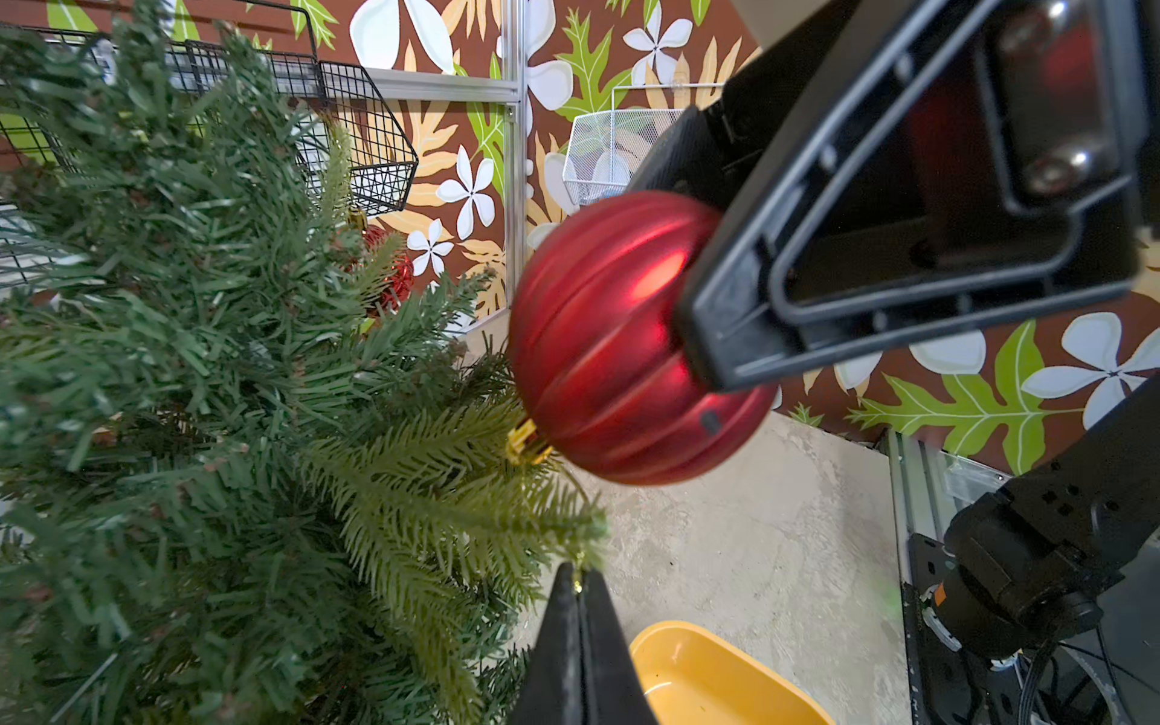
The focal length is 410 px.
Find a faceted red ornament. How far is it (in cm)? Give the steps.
Location: (618, 403)
Opposite edges: (588, 207), (676, 480)
Size in the image = √((676 - 588)² + (480 - 207)²) = 287 px
Real size ≈ 5.1 cm
Depth = focal length · real size / size in the image = 410 · 5.1 / 287 = 7.3 cm
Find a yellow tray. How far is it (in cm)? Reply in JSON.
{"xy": [707, 686], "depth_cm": 32.6}
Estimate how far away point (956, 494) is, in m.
0.538
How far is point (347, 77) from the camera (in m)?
0.482
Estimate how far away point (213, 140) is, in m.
0.125
